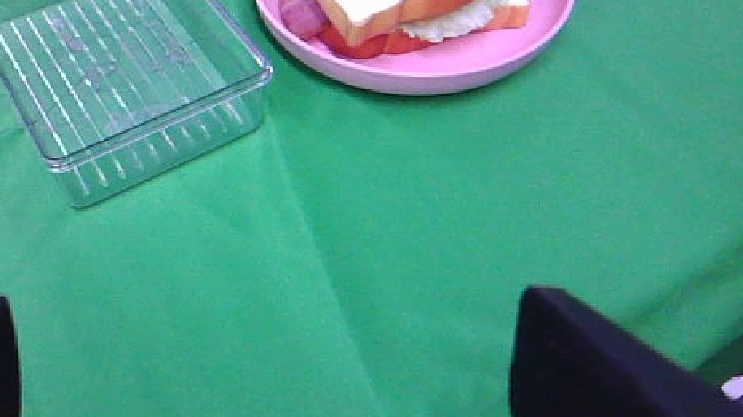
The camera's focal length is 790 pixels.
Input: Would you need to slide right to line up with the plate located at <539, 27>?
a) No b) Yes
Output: b)
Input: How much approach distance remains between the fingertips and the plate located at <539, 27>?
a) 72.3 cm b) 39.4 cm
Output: b)
